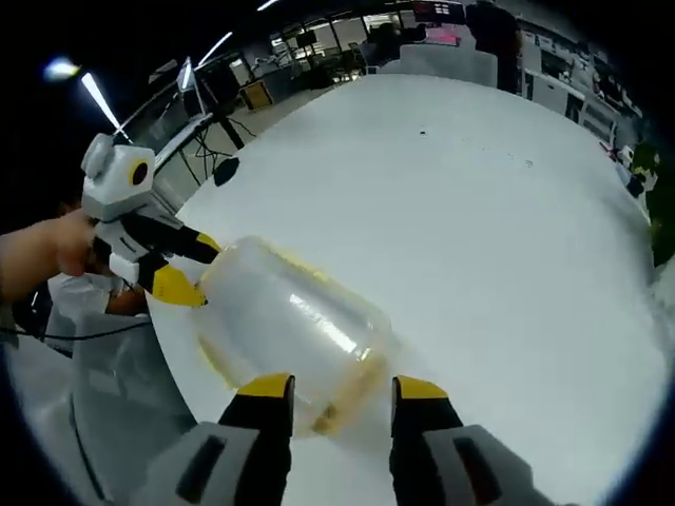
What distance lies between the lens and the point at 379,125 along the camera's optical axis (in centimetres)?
39.8

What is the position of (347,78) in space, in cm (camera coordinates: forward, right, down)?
(309.1, 16.6, -358.2)

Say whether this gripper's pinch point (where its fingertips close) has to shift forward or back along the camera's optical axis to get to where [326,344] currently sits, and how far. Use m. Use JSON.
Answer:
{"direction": "forward", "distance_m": 0.074}

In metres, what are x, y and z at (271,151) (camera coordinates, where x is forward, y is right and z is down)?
(0.470, -0.163, -0.281)

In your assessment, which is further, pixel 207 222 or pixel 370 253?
pixel 207 222

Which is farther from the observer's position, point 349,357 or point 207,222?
point 207,222

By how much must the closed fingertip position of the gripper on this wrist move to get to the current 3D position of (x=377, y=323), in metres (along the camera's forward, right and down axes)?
(0.074, 0.024, -0.003)

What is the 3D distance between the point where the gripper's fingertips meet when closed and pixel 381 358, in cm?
6.8

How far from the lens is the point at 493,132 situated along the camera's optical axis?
12.10 inches

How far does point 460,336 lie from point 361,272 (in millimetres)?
121

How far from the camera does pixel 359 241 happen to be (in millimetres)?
256

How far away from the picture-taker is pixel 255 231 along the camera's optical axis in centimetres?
32.0

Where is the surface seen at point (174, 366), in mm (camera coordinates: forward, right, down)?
(239, -244, 148)

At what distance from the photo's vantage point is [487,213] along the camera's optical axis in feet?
0.74

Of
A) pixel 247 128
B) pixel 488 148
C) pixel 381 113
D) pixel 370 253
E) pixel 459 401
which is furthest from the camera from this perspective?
pixel 247 128

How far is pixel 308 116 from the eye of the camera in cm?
54.5

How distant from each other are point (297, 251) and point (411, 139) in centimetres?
28.9

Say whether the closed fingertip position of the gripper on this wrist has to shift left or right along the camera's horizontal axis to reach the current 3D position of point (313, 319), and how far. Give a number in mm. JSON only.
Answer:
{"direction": "left", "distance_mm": 36}

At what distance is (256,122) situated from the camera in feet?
9.29

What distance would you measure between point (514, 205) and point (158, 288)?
1.295 ft

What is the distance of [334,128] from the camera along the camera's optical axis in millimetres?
442

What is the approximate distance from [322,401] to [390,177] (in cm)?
29.5

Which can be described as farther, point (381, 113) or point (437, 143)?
point (381, 113)

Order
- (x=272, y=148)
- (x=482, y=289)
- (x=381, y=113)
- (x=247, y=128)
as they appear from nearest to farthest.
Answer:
(x=482, y=289)
(x=381, y=113)
(x=272, y=148)
(x=247, y=128)

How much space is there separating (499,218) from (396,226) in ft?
0.44

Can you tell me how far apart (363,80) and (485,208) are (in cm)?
84.2

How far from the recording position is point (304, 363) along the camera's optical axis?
19.9 cm
